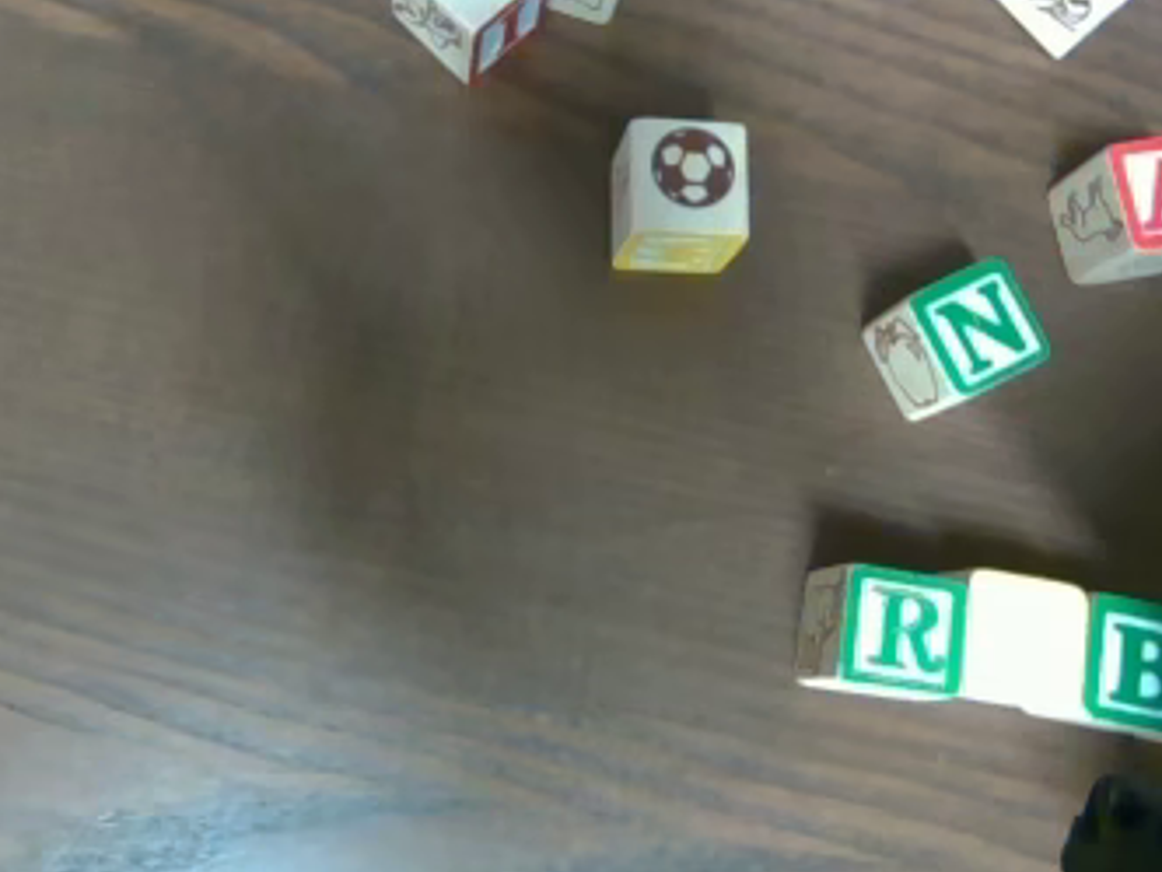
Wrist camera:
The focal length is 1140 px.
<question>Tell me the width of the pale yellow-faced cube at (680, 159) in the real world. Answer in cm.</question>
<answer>3.3 centimetres</answer>
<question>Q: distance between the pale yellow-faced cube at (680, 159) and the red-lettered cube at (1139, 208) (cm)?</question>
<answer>12.1 centimetres</answer>
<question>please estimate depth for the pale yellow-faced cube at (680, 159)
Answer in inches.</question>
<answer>11.2 inches</answer>
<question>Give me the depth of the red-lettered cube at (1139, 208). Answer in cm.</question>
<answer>29.3 centimetres</answer>
